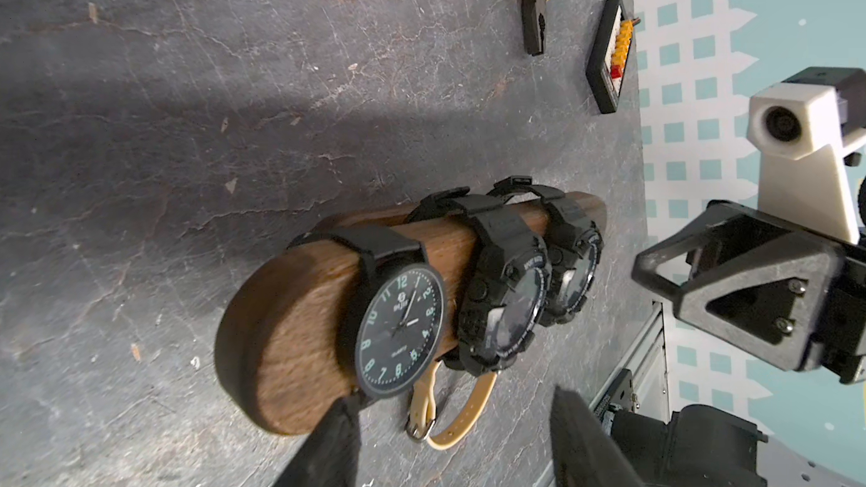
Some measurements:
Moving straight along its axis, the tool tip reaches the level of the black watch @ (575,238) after 11.2 centimetres.
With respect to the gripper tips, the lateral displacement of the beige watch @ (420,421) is 1.9 centimetres left.
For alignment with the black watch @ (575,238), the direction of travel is right.
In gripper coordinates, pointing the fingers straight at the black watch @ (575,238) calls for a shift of 6.1 centimetres right and 2.9 centimetres down.
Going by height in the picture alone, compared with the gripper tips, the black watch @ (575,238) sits higher.
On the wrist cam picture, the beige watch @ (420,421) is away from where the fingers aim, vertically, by 14.0 centimetres down.
